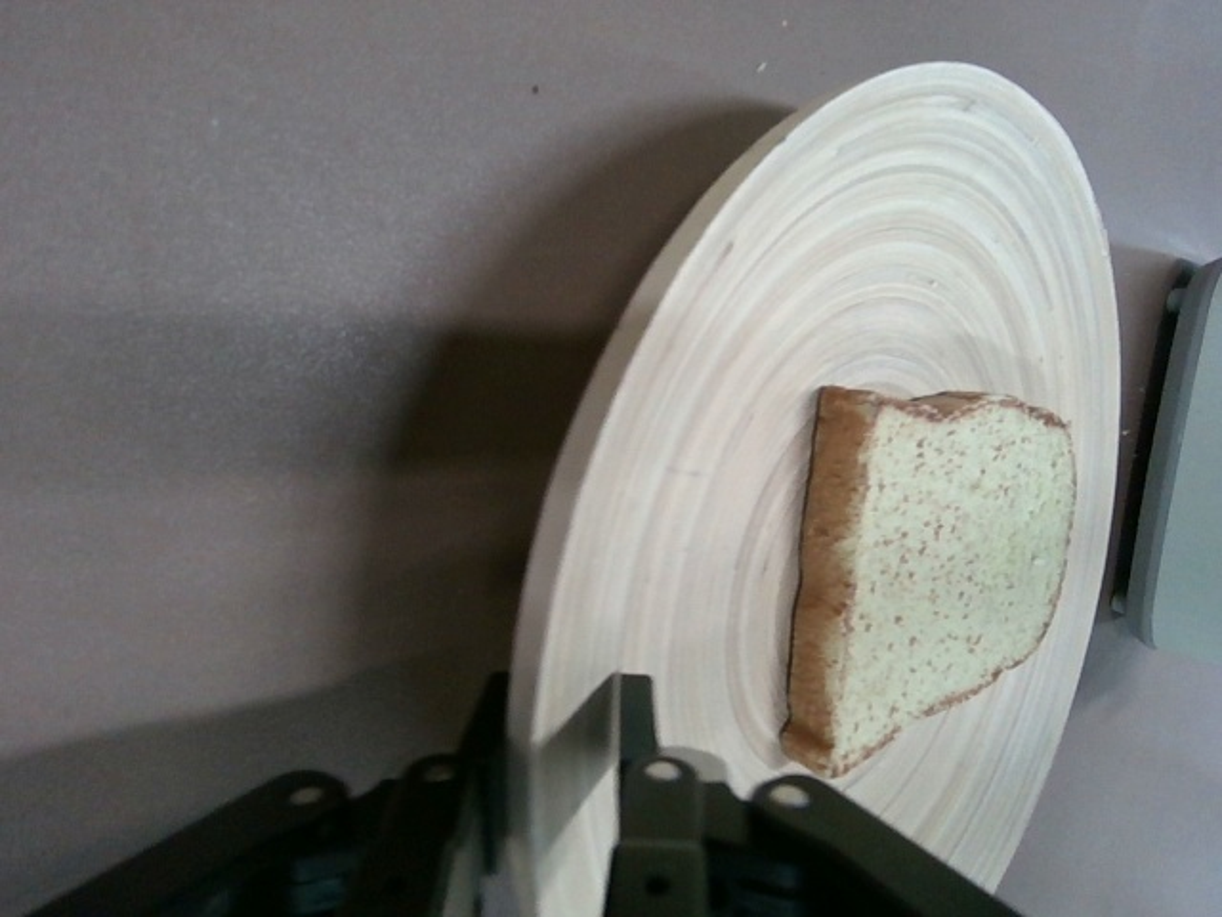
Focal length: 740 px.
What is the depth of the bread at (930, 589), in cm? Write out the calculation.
True span ≈ 10.8 cm
Endpoints: (917, 720), (950, 395)
Apparent span = √((950 - 917)² + (720 - 395)²) = 327 px
Depth = focal length × true span / apparent span = 740 × 10.8 / 327 = 24.4 cm
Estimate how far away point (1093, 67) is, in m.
0.332
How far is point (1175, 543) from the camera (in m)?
0.435
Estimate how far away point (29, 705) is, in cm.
11.9
